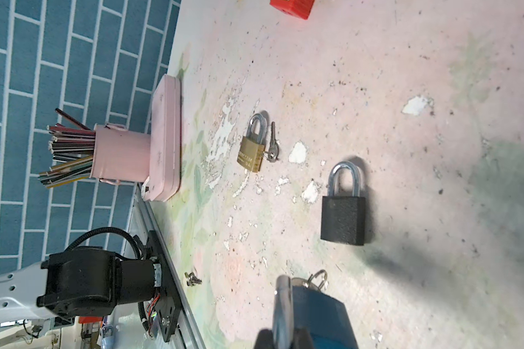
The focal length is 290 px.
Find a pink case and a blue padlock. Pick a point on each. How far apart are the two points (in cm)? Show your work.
Pink case: at (161, 186), depth ≈ 45.5 cm
Blue padlock: at (339, 343), depth ≈ 11.7 cm
Gap across the image ≈ 21.9 cm
Depth gap = 45.5 - 11.7 = 33.8 cm
Distance = sqrt(gap across the image^2 + depth gap^2) = sqrt(21.9^2 + 33.8^2) = 40.3 cm
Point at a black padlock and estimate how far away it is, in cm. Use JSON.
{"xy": [342, 209], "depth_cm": 18.2}
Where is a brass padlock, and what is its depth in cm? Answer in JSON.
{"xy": [252, 149], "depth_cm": 28.1}
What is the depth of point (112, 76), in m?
0.612
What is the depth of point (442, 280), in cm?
14.4
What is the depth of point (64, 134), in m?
0.453
